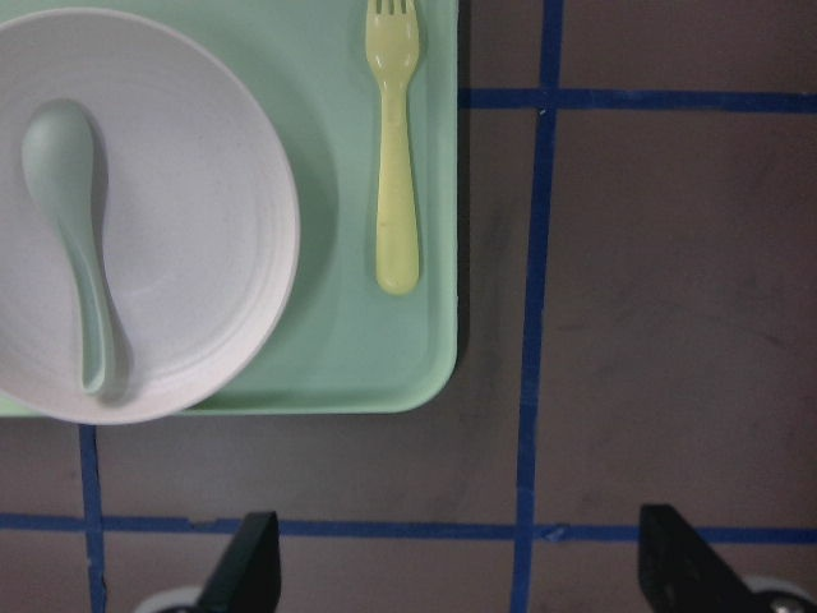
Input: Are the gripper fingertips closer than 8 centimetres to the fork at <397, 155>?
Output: No
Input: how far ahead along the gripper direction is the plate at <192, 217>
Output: 15.3 centimetres
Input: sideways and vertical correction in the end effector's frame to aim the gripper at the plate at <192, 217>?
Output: Left: 12.6 centimetres; up: 8.9 centimetres
